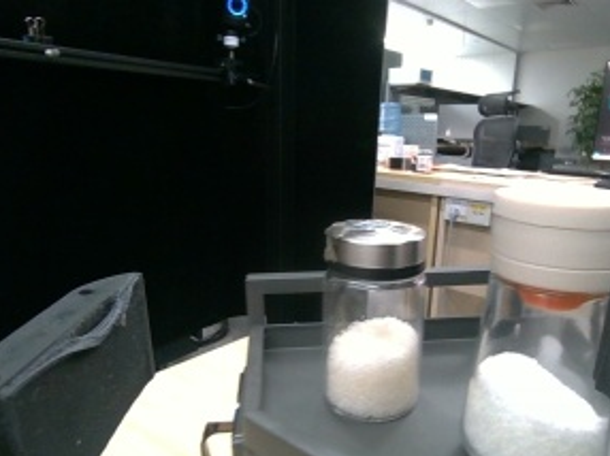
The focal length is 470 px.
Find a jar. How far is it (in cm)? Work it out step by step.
Location: (374, 301)
Endpoints: (323, 320), (423, 320)
Apparent span = 423 - 323 = 100 px
Physical span ≈ 5.3 cm
Distance = focal length × physical span / apparent span = 470 × 5.3 / 100 = 24.9 cm
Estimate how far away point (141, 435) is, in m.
0.416
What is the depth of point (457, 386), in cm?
28.2
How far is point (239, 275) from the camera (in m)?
1.732
